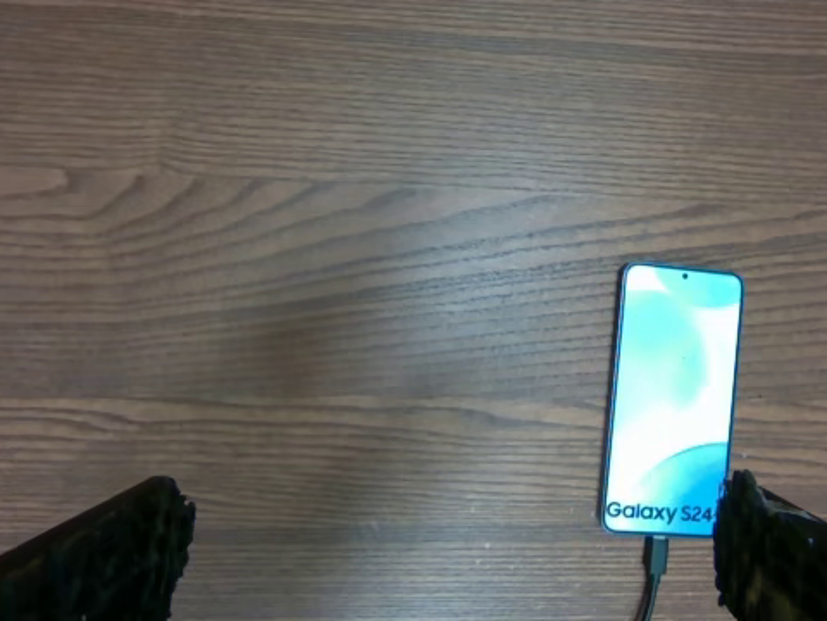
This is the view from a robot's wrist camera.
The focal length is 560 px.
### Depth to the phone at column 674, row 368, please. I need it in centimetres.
33.0 cm

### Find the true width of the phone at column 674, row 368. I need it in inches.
2.9 in

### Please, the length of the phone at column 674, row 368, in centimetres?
15.8 cm

